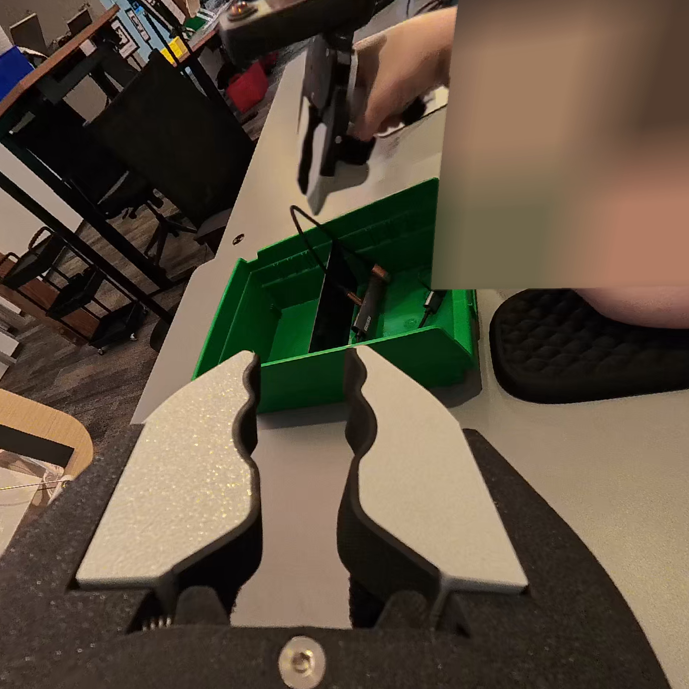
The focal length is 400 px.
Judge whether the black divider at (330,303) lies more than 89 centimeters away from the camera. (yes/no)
No.

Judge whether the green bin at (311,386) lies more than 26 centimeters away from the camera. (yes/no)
Yes.

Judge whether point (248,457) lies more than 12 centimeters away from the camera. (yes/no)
No.

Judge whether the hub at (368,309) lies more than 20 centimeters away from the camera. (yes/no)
Yes.

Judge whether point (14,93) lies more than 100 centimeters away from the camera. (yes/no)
Yes.

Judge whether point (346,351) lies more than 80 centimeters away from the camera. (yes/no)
No.

